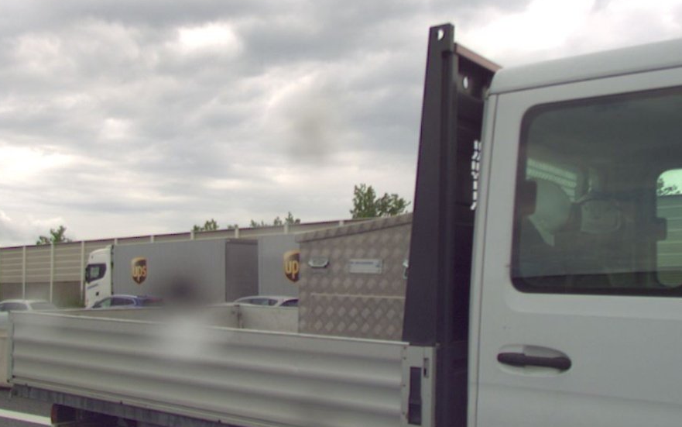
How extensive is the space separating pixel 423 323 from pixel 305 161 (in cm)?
92

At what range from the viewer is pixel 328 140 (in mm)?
3357

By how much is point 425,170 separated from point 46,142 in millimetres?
2192

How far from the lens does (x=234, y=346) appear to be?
3.41 meters

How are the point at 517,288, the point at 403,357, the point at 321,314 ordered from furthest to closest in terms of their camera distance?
the point at 321,314 → the point at 403,357 → the point at 517,288

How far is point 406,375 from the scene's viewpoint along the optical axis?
9.53 ft

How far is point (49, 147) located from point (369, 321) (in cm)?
234

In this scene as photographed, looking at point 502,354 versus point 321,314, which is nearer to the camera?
point 502,354

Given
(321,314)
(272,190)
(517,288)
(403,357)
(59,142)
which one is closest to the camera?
(517,288)

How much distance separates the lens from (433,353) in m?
2.87

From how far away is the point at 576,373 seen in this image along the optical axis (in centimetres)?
265

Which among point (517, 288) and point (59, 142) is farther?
point (59, 142)

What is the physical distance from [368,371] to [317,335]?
0.29m

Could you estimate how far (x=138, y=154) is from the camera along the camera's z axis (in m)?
3.98

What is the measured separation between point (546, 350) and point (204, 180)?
1780 mm

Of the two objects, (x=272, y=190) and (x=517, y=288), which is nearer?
(x=517, y=288)

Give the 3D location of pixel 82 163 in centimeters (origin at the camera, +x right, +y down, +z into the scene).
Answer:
(-145, -28, 425)

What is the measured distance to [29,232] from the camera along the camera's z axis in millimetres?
4242

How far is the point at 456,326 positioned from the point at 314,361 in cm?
64

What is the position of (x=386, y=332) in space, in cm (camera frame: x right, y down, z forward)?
(17, 43, 292)

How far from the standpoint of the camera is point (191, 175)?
12.2ft

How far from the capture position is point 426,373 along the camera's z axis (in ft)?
9.44

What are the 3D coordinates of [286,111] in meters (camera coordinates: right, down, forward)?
(-0.24, -0.43, 3.44)
